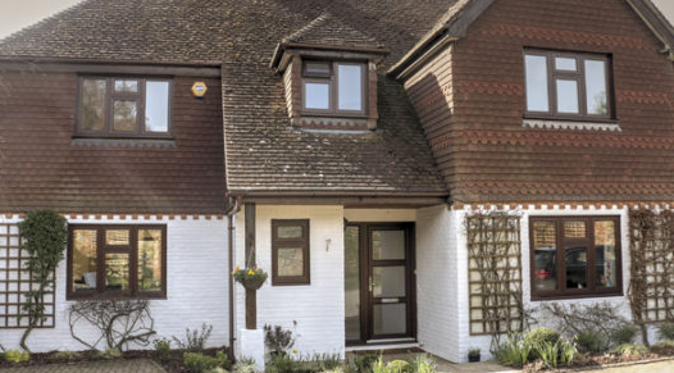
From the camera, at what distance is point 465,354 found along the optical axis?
35.6ft

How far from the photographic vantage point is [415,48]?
12760 mm

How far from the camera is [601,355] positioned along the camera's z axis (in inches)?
416

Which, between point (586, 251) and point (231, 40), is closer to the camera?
point (586, 251)

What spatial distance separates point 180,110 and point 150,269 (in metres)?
3.29

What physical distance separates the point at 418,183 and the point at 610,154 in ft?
12.6

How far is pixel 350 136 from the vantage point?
12233 millimetres

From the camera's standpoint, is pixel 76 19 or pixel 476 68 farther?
pixel 76 19

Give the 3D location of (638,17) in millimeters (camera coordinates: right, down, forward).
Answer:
(6067, -3402, 12402)

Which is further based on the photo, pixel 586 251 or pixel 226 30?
pixel 226 30

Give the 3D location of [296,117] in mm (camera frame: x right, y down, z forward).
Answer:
(-764, -1320, 12074)

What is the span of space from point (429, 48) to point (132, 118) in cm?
618

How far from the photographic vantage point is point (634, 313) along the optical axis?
11.7 meters

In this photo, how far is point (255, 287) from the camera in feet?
34.4

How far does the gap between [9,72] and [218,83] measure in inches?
157

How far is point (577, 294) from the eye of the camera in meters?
11.6

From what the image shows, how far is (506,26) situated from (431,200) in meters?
3.63

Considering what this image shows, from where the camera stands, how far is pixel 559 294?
11.5 metres

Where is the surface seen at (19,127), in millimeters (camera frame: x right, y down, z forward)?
(-6157, -1149, 12580)

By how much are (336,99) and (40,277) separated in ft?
21.2

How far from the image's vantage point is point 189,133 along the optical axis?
13138mm
